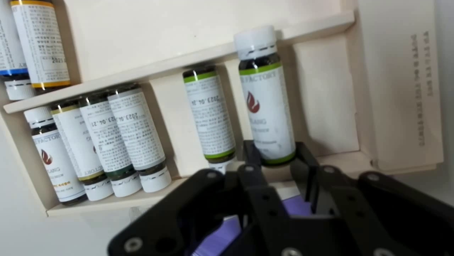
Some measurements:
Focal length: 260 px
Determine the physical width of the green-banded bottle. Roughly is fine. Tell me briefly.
Just about 24 mm.
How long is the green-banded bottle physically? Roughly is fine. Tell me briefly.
Somewhere around 77 mm.
